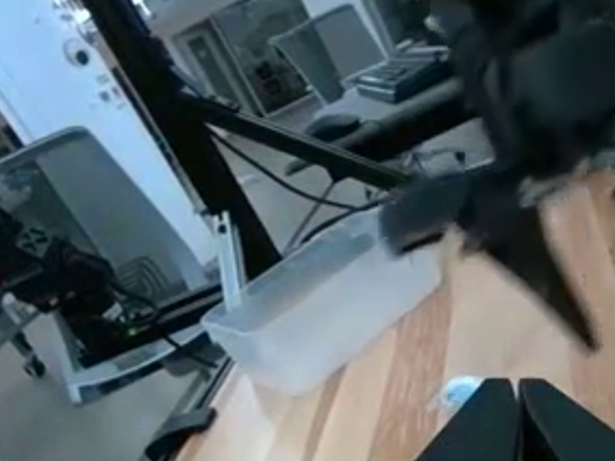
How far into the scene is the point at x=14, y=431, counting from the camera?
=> 351.2 cm
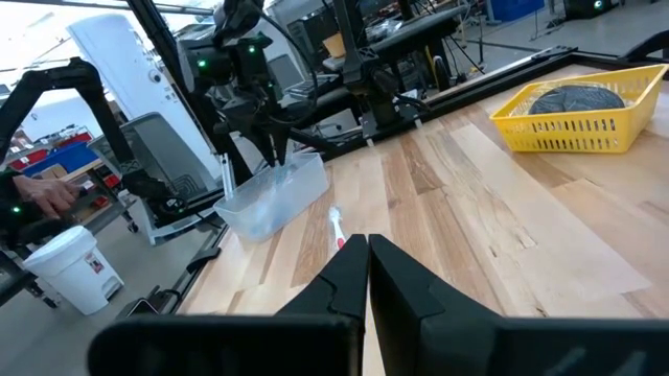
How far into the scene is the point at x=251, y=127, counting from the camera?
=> 55.3 cm
